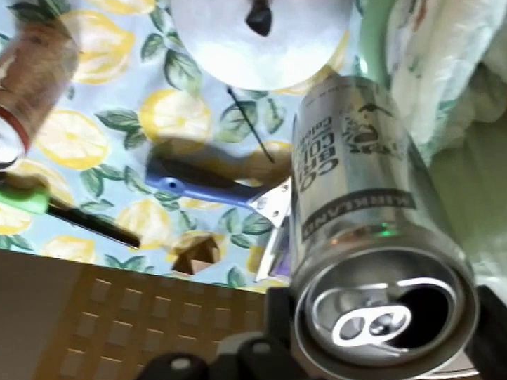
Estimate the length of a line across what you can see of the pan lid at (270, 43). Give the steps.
Real span: about 13.9 cm
Opposite edges: (182, 43), (338, 43)
Span in pixels = 338 - 182 = 156 px
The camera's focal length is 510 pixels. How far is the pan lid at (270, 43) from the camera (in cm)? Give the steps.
Depth = focal length * real span / span in pixels = 510 * 13.9 / 156 = 45.4 cm
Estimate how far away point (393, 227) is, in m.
0.142
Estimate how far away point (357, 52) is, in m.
0.490
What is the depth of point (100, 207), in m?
0.619
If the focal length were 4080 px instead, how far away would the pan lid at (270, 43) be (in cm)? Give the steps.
Depth = focal length * real span / span in pixels = 4080 * 13.9 / 156 = 363.5 cm
